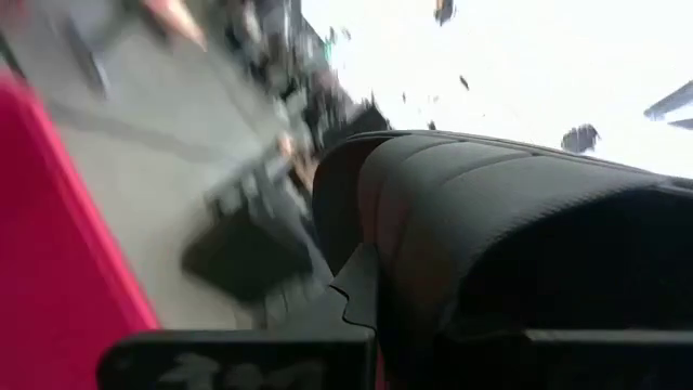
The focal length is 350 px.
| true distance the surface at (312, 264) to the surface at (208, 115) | 91.0 inches |
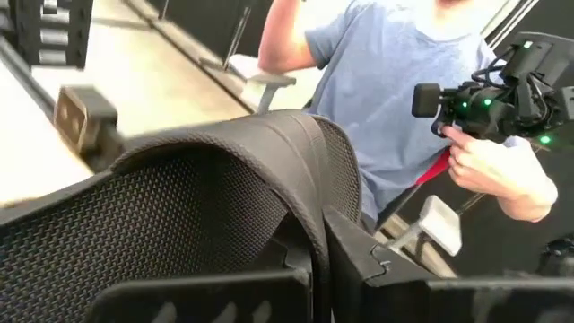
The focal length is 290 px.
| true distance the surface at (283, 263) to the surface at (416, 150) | 26.4 inches |
